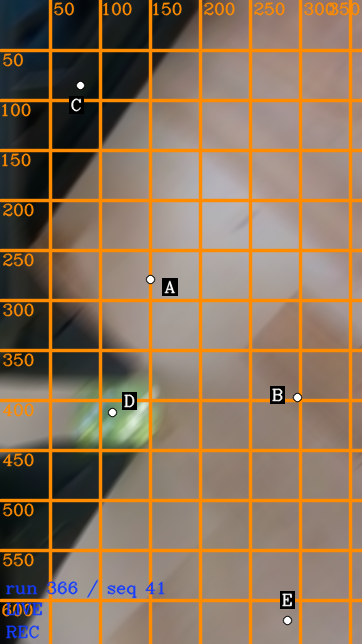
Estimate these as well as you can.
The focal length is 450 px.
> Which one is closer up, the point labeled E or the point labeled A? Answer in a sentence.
Comparing the point labeled E with the point labeled A, the nearer to the camera is the point labeled E.
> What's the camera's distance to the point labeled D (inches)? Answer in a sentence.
Along the camera's viewing axis, the point labeled D is 3.9in out.
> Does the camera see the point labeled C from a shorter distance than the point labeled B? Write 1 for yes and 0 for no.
0
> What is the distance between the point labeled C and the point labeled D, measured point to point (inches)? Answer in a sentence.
A string stretched from the point labeled C to the point labeled D would measure 3.6in.
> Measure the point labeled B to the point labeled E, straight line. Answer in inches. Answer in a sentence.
Taking depth into account, the point labeled B and the point labeled E are 1.6in apart.
